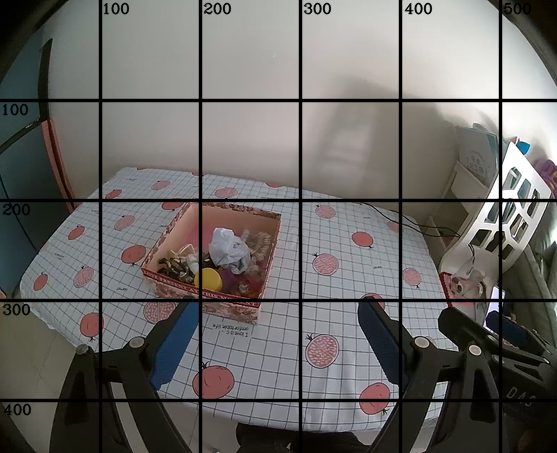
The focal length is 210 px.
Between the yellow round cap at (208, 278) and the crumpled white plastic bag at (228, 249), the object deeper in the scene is the crumpled white plastic bag.
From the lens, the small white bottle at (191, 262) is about 396 mm away.
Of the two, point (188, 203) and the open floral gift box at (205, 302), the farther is point (188, 203).
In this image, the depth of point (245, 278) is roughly 418 mm.
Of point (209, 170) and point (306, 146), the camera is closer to point (306, 146).
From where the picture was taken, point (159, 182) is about 695 mm away.
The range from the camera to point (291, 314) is 408 mm.
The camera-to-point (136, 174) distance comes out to 724 mm.
